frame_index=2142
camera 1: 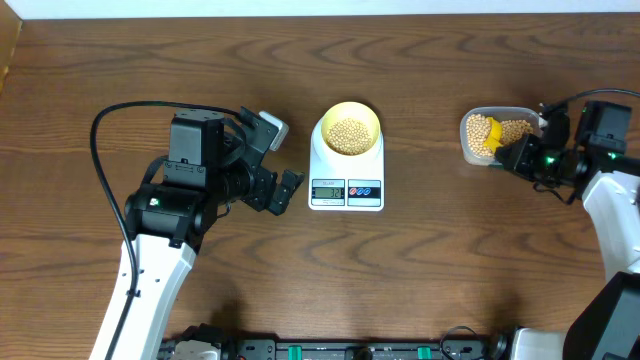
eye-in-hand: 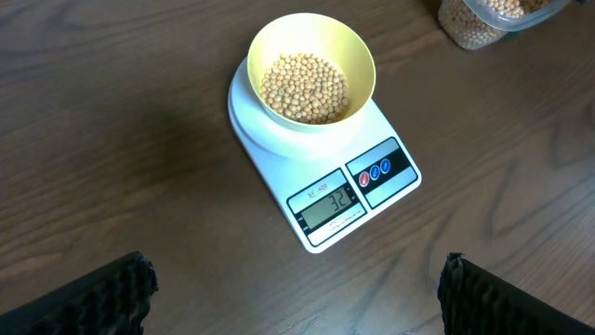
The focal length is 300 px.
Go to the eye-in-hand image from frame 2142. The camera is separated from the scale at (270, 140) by 29.7 cm.
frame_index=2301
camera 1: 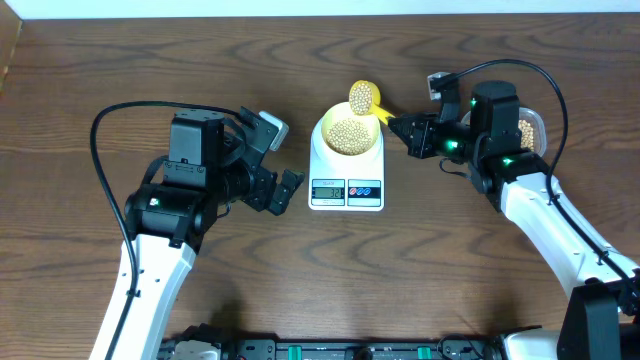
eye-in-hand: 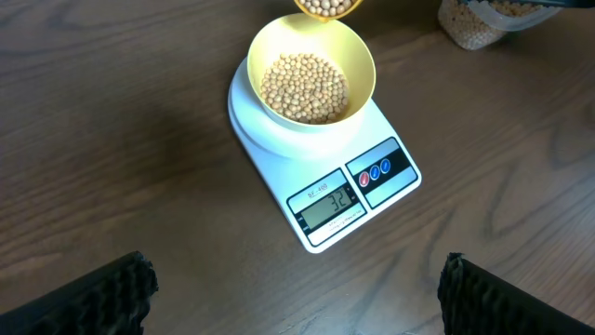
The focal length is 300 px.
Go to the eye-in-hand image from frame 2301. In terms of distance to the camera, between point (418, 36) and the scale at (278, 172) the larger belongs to point (418, 36).
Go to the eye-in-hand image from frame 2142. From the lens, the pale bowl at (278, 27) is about 28.6 cm away.
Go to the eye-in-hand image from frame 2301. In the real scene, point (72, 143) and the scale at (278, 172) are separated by 21.7 cm, point to point.
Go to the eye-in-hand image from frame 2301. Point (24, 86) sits 32.2 cm from the camera.
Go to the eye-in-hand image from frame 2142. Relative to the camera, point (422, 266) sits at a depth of 31.9 cm.
